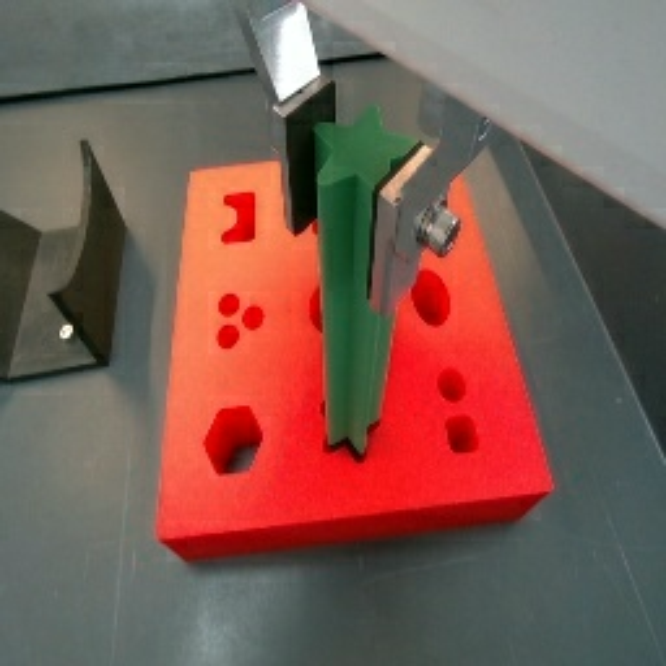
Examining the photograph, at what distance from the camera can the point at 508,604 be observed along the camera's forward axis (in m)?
0.250

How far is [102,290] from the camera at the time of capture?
328 mm

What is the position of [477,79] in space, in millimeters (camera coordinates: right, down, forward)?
(26, -33, 70)

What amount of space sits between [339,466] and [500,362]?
0.388ft

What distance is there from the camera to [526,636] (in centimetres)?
24.3

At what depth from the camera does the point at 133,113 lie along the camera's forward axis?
45.8 centimetres

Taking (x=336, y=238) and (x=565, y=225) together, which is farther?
(x=565, y=225)

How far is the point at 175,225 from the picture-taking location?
1.269ft

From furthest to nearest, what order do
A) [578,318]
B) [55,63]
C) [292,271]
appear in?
[55,63] > [578,318] > [292,271]

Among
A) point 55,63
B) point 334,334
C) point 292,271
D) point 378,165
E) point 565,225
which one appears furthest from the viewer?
point 55,63

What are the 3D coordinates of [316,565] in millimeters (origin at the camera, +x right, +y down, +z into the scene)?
(-6, 113, 262)

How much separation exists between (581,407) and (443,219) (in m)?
0.262

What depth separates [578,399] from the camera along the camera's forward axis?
306mm

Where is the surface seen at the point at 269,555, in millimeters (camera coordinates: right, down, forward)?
(-37, 109, 264)

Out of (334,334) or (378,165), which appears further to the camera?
(334,334)

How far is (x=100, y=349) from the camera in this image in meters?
0.314

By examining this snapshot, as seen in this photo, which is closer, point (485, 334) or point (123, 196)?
point (485, 334)

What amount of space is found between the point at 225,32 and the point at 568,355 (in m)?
0.445

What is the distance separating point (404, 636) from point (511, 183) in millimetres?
326

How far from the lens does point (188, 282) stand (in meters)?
0.296

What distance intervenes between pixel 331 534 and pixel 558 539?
151mm

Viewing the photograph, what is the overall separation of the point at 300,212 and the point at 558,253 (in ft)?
1.009

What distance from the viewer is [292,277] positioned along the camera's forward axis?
0.296 metres
